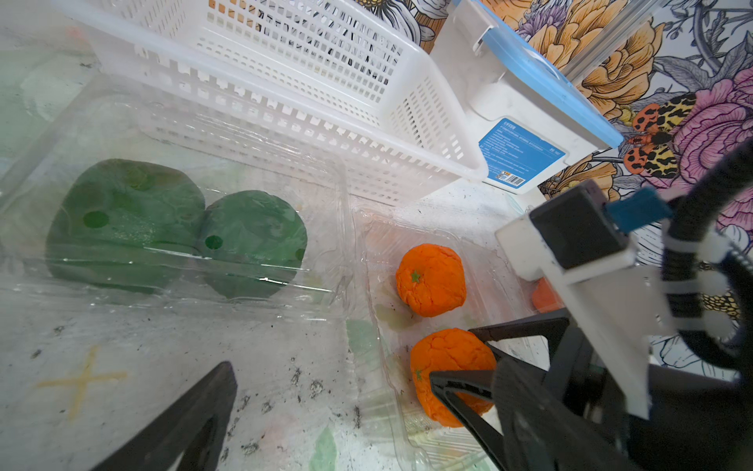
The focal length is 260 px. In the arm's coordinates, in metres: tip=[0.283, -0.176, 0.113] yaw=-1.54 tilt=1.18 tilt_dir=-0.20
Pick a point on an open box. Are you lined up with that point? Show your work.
Open box: at (369, 261)
Going straight down, the gripper lands at: (289, 406)
Error right in the image ≈ 0.060 m
Error up in the image ≈ 0.117 m
Image right, in the arm's axes = (cos(yaw), sin(yaw)) = (cos(-1.54), sin(-1.54)) = (0.031, -1.000)
Image up, in the arm's axes = (-sin(yaw), cos(yaw)) = (1.000, 0.031)
Move = error right * image right + error up * image up = 0.060 * (0.031, -1.000) + 0.117 * (1.000, 0.031) = (0.119, -0.056) m
New position = tip + move = (0.283, -0.176) + (0.119, -0.056) = (0.402, -0.232) m
Distance to move = sqrt(0.119^2 + (-0.056)^2) = 0.132 m
Lined up (within 0.02 m)? 0.132 >= 0.02, so no
